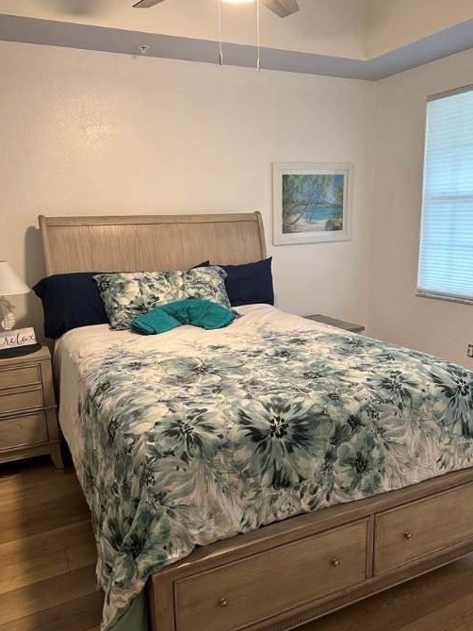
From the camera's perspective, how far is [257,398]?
1.74 metres

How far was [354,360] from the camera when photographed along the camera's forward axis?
7.04ft

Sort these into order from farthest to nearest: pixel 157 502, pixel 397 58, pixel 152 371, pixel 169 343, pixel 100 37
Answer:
1. pixel 397 58
2. pixel 100 37
3. pixel 169 343
4. pixel 152 371
5. pixel 157 502

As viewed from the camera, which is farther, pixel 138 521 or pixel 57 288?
pixel 57 288

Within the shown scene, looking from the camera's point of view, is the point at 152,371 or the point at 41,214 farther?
the point at 41,214

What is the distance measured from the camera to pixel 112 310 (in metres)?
2.95

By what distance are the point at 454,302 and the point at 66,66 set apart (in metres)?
3.15

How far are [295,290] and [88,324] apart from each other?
6.08 ft

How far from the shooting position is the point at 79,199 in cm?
334

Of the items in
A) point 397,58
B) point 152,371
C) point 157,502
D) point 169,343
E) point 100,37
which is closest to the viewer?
point 157,502

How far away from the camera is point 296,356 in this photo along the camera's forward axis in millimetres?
2263

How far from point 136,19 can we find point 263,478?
2.68 metres

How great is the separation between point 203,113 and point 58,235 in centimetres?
136

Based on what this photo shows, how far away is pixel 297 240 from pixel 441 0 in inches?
72.3

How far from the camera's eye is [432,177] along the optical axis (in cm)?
386

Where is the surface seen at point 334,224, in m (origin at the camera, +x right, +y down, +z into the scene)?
(0.85, -0.78, 4.29)

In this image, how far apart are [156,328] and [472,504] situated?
5.63ft

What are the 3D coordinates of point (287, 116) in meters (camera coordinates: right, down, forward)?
(0.40, -1.56, 3.93)

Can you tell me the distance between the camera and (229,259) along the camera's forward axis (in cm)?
371

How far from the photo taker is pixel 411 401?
1840 mm

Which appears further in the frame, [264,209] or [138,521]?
[264,209]

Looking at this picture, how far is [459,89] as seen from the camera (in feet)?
11.6

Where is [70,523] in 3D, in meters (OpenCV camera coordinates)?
(-0.79, 0.99, 2.37)
